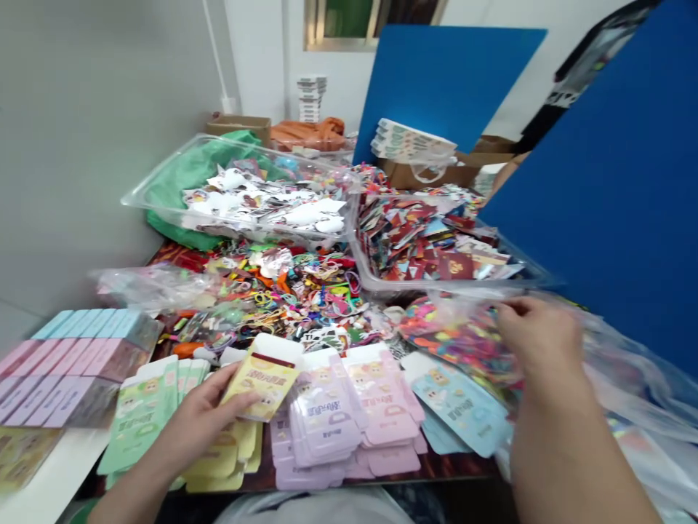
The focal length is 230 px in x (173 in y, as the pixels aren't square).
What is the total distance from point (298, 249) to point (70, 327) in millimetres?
448

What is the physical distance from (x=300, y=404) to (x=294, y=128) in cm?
182.0

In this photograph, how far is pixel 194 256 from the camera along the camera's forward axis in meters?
0.559

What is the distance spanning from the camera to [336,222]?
0.511 metres

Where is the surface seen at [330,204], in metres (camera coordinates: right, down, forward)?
(-0.052, -0.187, 0.565)

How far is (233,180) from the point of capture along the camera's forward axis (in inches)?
21.36

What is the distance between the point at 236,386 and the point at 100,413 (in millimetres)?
217

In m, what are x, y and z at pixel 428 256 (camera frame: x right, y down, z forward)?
(0.157, -0.015, 0.522)

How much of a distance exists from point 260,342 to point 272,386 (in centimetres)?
6.6

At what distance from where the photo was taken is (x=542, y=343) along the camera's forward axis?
11.20 inches

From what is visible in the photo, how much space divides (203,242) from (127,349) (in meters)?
0.359

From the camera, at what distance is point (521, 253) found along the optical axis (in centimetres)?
54.8

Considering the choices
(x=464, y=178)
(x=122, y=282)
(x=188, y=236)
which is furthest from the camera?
(x=464, y=178)

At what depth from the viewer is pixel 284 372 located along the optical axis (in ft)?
0.828

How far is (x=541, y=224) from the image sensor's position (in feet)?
2.454

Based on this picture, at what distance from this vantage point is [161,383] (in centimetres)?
27.6

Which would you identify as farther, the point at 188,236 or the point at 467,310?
the point at 188,236

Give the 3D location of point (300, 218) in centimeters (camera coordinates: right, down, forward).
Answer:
(-11.1, -12.8, 49.7)

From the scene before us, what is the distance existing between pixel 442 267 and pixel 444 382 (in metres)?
0.268

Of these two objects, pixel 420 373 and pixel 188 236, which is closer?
pixel 420 373

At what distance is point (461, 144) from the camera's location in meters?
1.185

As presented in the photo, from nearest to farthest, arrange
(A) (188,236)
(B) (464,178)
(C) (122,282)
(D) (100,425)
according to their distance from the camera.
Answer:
(D) (100,425), (C) (122,282), (A) (188,236), (B) (464,178)

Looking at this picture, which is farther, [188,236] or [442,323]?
[188,236]
